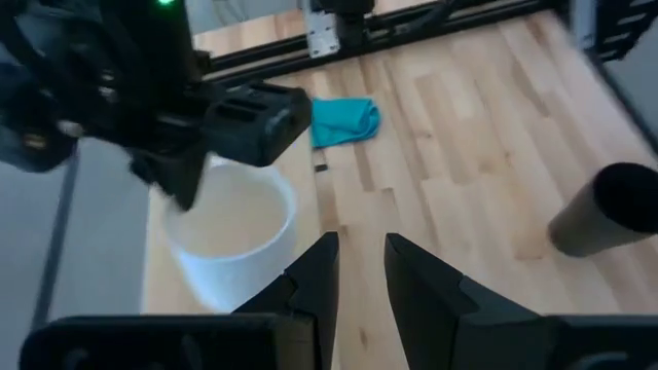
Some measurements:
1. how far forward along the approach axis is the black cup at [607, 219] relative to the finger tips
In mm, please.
198 millimetres in the pointing direction.
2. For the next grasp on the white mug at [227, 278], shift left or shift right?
Confirmed: left.
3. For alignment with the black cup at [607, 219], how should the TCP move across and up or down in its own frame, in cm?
The gripper should go 25.9 centimetres to the right and 8.3 centimetres down.
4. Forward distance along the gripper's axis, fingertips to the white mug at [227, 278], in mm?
80 millimetres.
